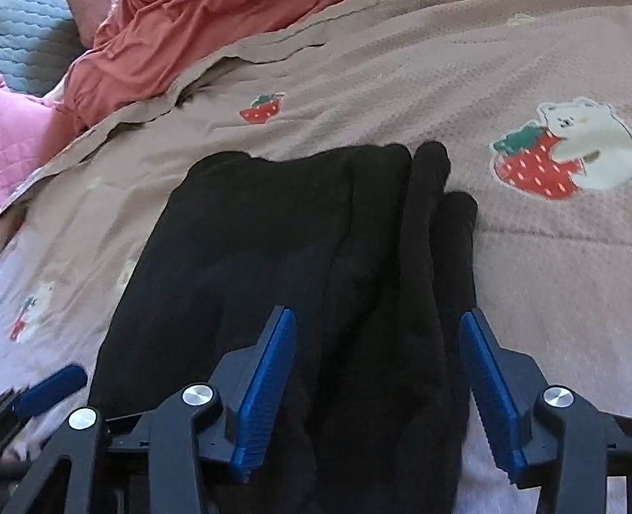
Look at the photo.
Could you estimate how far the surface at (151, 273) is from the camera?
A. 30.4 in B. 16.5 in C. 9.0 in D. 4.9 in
C. 9.0 in
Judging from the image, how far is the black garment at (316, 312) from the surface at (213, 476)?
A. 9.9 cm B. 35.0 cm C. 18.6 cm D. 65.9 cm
A. 9.9 cm
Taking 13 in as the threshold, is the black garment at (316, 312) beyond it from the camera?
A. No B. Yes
A. No
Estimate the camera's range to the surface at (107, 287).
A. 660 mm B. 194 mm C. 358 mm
C. 358 mm
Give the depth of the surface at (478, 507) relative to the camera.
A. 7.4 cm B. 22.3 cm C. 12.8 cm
C. 12.8 cm
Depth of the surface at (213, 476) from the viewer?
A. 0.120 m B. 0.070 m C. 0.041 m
B. 0.070 m
